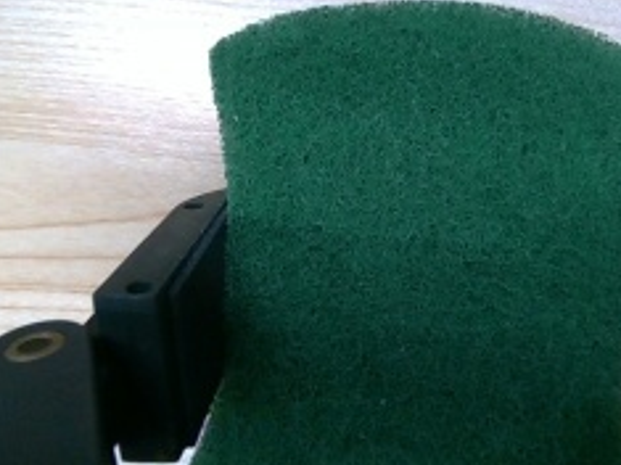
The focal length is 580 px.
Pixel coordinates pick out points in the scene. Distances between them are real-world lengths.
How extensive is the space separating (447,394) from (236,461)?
1.19 inches

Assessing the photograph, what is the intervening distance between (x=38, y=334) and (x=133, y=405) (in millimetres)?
14

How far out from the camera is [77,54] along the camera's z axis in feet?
0.420

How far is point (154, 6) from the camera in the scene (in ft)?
0.413

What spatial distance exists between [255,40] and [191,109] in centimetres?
4.5

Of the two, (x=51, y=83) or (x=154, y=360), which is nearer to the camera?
(x=154, y=360)

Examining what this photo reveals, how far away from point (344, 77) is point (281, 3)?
0.053 meters

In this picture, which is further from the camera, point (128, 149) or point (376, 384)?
point (128, 149)

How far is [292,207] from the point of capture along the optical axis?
7.9 centimetres

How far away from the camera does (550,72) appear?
7.5 cm

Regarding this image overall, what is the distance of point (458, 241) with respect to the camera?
0.075 meters

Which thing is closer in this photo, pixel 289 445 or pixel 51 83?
pixel 289 445

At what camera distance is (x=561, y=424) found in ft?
0.246

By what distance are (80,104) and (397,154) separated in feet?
0.266

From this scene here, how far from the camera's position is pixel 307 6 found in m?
0.120

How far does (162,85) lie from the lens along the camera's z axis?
124 millimetres

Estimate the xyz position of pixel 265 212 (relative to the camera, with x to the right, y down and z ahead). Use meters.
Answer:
(-0.006, -0.003, 0.080)

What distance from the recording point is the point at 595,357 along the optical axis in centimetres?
7.6

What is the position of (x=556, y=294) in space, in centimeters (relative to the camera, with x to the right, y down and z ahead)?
(3.4, 0.9, 7.6)

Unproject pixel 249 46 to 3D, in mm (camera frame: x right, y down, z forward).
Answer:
(-8, -26, 81)
